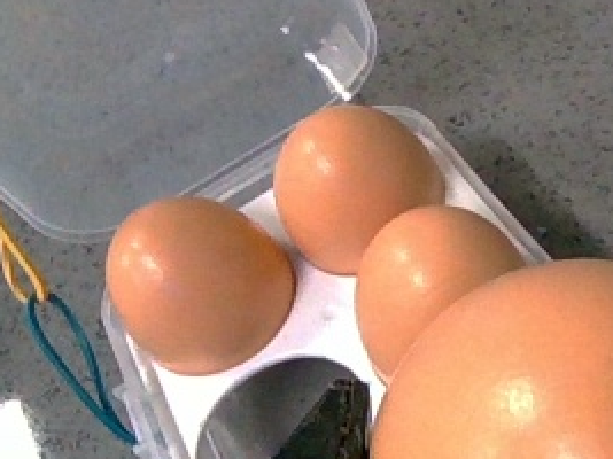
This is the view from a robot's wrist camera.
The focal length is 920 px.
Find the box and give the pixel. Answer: <230, 414>
